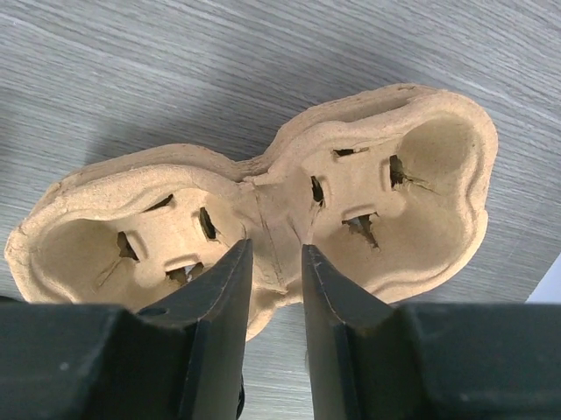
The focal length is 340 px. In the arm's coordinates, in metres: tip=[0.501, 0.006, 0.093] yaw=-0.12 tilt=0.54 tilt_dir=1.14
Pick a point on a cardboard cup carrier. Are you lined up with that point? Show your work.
Cardboard cup carrier: pixel (264, 205)
Going straight down, the gripper lands at: (275, 250)
Gap right in the image ~ -0.005 m
Gap up in the image ~ 0.022 m
Image right, in the arm's axes = (cos(yaw), sin(yaw)) = (cos(-0.12), sin(-0.12)) = (0.993, -0.120)
Image up, in the arm's axes = (-sin(yaw), cos(yaw)) = (0.120, 0.993)
Move = gap right * image right + gap up * image up = -0.005 * (0.993, -0.120) + 0.022 * (0.120, 0.993) = (-0.002, 0.022) m
New position = tip + move = (0.501, 0.006) + (-0.002, 0.022) = (0.499, 0.028) m
Length of the move = sqrt((-0.002)**2 + 0.022**2) = 0.022 m
Lined up (within 0.02 m)? 0.022 >= 0.02, so no
